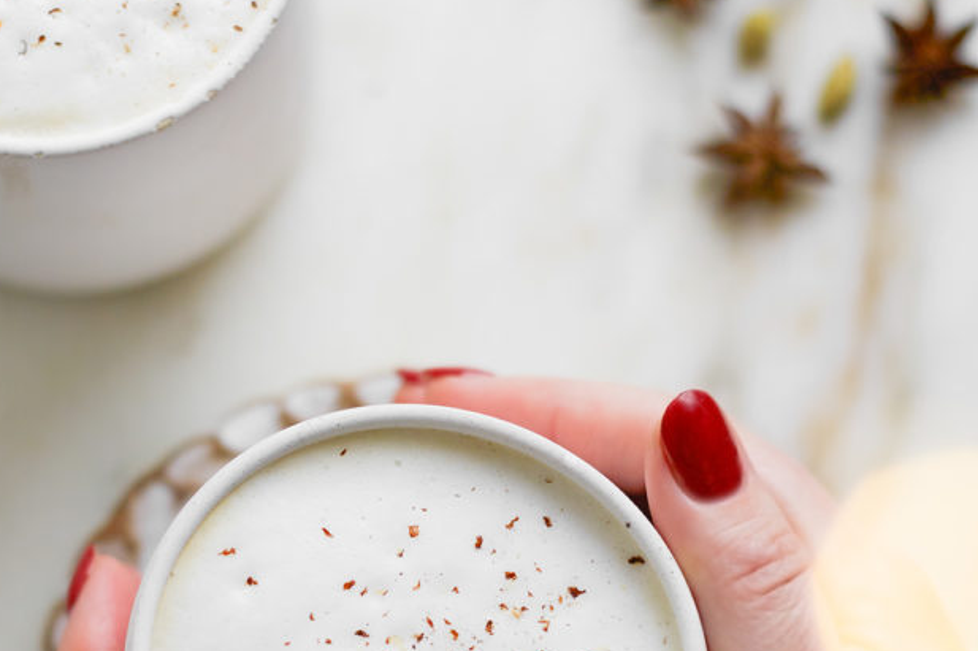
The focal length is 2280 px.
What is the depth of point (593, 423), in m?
0.378
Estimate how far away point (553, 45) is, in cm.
43.5
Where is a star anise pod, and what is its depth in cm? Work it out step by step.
Pixel: (761, 156)
Edges: (718, 137), (821, 184)
Size in the image = √((821 − 718)² + (184 − 137)²) = 113 px
Actual size ≈ 2.1 cm
Distance from the camera = focal length × actual size ÷ size in the image = 2280 × 2.1 ÷ 113 = 42.4 cm
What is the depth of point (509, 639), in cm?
33.5
